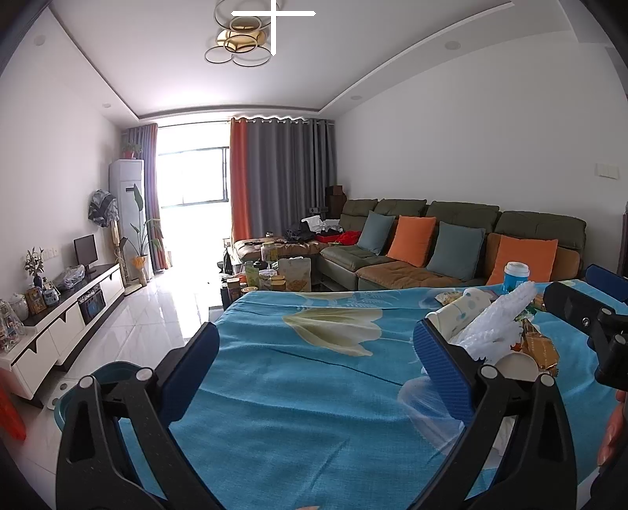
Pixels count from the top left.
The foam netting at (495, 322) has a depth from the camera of 0.15 m.
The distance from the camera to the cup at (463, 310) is 0.21 m.
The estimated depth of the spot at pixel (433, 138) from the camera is 2.00 m.
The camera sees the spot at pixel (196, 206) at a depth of 3.51 m.
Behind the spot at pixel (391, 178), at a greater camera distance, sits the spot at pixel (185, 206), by 0.71 m.
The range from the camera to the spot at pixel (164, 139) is 3.02 m.
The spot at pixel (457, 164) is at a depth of 1.80 m.
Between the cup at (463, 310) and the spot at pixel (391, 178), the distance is 2.80 m.
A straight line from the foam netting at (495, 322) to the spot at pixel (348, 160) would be 3.80 m long.
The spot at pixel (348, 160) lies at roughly 3.60 m from the camera.
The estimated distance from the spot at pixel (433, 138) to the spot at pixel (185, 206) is 3.59 m.
